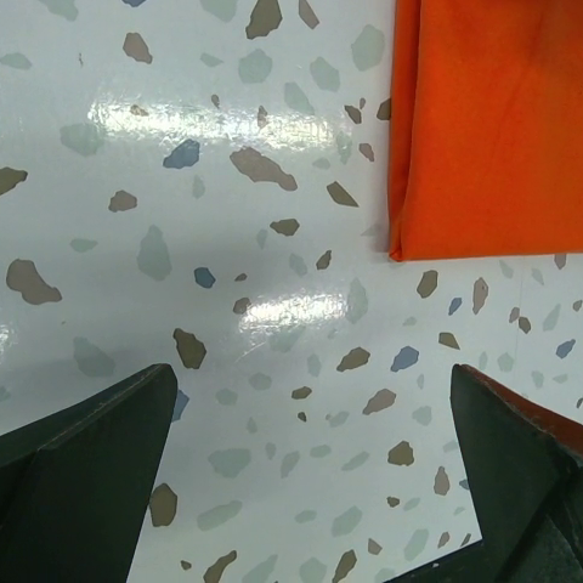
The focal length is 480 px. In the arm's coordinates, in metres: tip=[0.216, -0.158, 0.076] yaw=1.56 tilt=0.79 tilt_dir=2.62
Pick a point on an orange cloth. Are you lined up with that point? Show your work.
Orange cloth: at (536, 106)
Going straight down, the gripper lands at: (245, 325)
Error right in the image ≈ 0.154 m
Error up in the image ≈ 0.106 m
Image right, in the arm's axes = (cos(yaw), sin(yaw)) = (cos(1.56), sin(1.56)) = (0.011, 1.000)
Image up, in the arm's axes = (-sin(yaw), cos(yaw)) = (-1.000, 0.011)
Move = error right × image right + error up × image up = 0.154 × (0.011, 1.000) + 0.106 × (-1.000, 0.011) = (-0.104, 0.155) m
Goal = tip + move = (0.216, -0.158) + (-0.104, 0.155) = (0.112, -0.003) m
Distance to move = √((-0.104)² + 0.155²) = 0.187 m
Lined up (within 0.02 m)? 0.187 ≥ 0.02, so no
